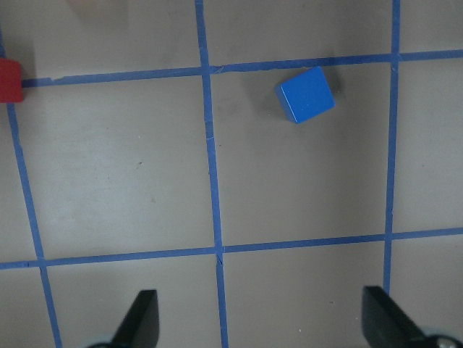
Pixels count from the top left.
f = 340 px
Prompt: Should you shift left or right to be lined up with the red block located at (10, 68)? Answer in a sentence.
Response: To bring the tool in line with the red block located at (10, 68), nudge it left.

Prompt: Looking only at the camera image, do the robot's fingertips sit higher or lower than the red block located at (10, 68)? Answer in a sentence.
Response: The robot's fingertips are lower in the camera image.

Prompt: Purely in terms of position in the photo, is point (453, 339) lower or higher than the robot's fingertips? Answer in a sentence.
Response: In the photo, point (453, 339) appears lower than the robot's fingertips.

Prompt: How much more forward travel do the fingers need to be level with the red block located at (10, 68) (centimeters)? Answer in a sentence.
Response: The red block located at (10, 68) lies ahead of the gripper tips, along the gripper axis, by 24.5cm.

